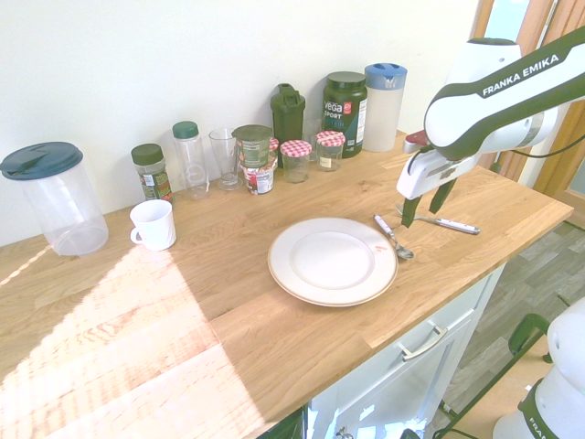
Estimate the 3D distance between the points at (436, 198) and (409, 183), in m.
0.17
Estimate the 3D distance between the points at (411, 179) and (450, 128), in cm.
15.5
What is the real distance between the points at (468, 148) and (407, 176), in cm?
15.8
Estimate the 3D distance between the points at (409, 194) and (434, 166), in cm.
6.3
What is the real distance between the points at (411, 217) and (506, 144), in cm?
24.5
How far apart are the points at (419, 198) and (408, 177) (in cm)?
7.4
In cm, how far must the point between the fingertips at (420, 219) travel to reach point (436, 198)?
5.5
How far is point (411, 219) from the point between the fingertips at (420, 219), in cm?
5.7
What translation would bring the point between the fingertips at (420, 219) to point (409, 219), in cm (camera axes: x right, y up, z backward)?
-3.6, -0.2, 4.7
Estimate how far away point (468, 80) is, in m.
0.53
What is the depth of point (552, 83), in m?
0.36
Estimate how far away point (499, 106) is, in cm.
40.9
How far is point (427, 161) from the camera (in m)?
0.60
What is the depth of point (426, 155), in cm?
60.9
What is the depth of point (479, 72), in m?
0.52
